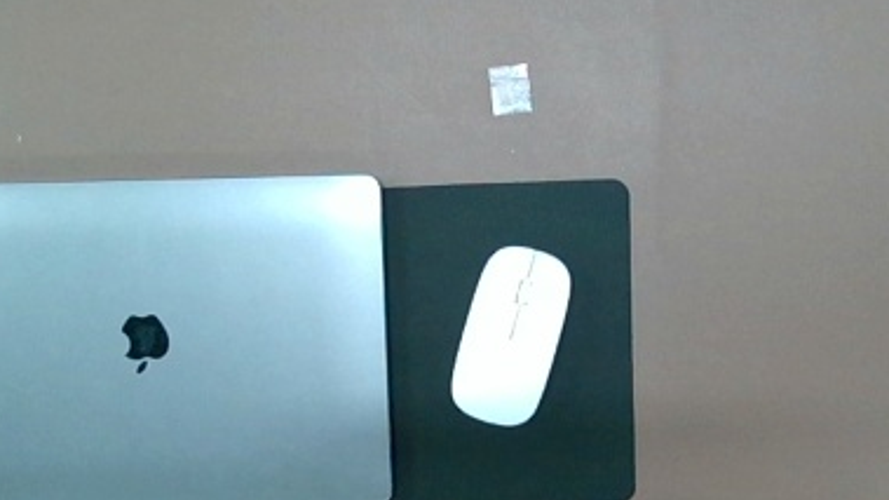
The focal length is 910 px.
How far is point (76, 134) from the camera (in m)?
0.57
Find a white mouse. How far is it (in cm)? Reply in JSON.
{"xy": [517, 313], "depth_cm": 57.3}
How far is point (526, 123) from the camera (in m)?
0.56
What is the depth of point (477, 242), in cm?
57.0
